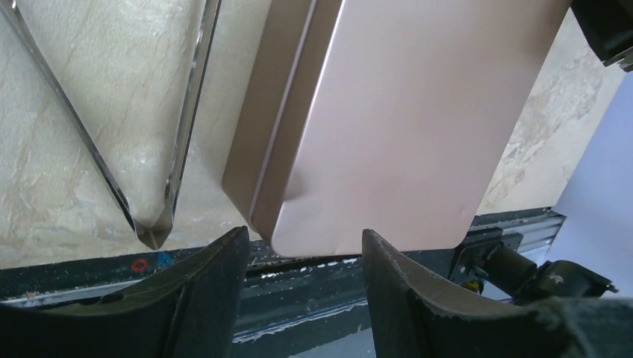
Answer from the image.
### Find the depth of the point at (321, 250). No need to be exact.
19 cm

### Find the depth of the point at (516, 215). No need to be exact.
55 cm

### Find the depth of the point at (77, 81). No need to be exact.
16 cm

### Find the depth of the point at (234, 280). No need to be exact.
12 cm

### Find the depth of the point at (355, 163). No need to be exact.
18 cm

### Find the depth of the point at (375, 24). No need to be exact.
16 cm

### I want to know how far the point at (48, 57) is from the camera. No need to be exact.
15 cm

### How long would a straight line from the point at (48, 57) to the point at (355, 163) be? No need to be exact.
16 cm

